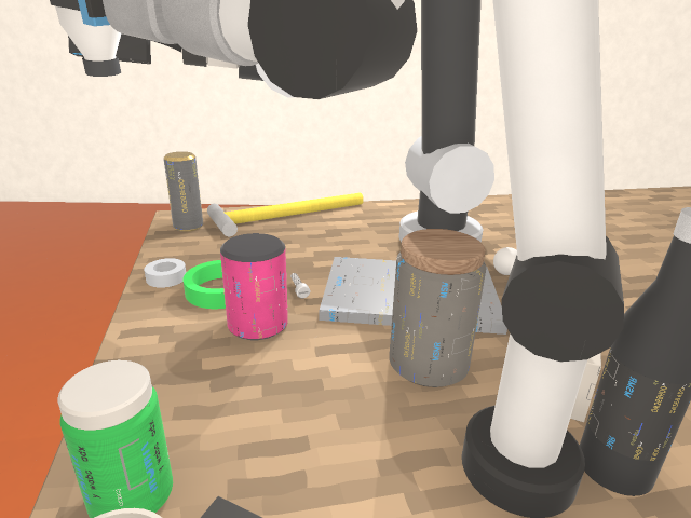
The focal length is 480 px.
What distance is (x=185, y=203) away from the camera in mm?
837

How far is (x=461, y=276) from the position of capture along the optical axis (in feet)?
1.460

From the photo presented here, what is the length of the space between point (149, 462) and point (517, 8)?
1.222 ft

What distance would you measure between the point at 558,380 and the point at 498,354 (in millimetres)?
227

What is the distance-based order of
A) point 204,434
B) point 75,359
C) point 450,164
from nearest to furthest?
point 204,434 < point 450,164 < point 75,359

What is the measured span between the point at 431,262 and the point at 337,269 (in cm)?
28.4

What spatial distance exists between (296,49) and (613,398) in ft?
1.115

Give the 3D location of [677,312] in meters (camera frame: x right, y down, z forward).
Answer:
(0.227, 0.037, 0.328)

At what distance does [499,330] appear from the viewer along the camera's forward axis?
0.592 meters

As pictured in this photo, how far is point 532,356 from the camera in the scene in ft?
1.093

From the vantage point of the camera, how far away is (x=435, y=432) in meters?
0.446

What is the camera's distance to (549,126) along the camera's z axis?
0.893 ft

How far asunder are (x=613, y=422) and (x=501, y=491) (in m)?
0.103

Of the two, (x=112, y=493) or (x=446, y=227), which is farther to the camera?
(x=446, y=227)

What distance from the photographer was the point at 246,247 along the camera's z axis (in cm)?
54.3

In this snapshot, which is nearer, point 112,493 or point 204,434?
point 112,493

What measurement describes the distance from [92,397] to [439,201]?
0.566 meters

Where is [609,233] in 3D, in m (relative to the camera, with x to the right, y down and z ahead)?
(0.496, -0.048, 0.903)

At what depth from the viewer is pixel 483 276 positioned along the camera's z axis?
461 millimetres

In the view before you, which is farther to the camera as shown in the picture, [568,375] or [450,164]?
[450,164]

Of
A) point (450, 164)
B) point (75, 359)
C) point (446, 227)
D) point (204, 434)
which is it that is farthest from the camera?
point (75, 359)

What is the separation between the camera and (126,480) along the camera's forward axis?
0.332 meters

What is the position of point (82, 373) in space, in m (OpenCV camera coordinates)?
(-0.185, 0.081, 0.339)
